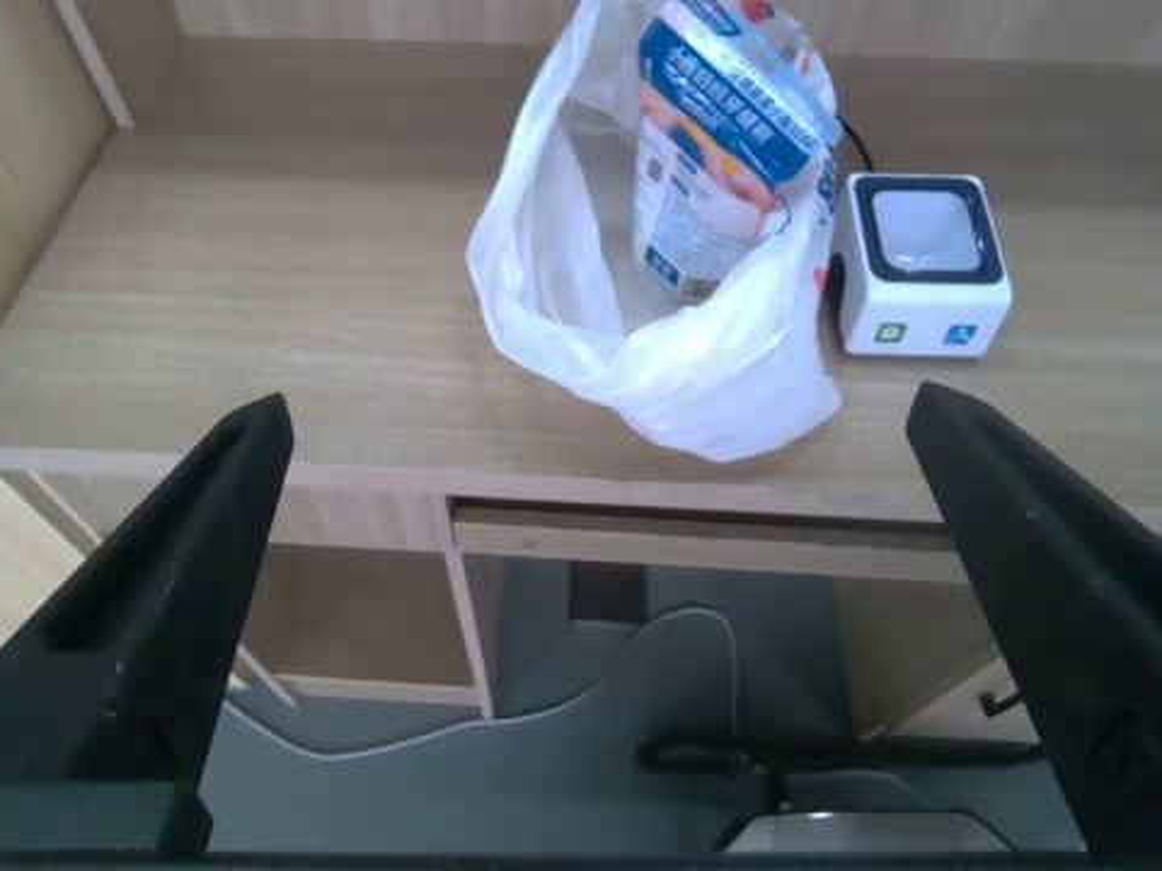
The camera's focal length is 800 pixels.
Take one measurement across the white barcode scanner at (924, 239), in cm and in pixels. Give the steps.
Real span ≈ 12.3 cm
Endpoints: (921, 353), (926, 174)
Span in pixels = √((926 − 921)² + (353 − 174)²) = 179 px
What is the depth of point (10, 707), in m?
0.07
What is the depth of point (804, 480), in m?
0.48
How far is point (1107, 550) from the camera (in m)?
0.10
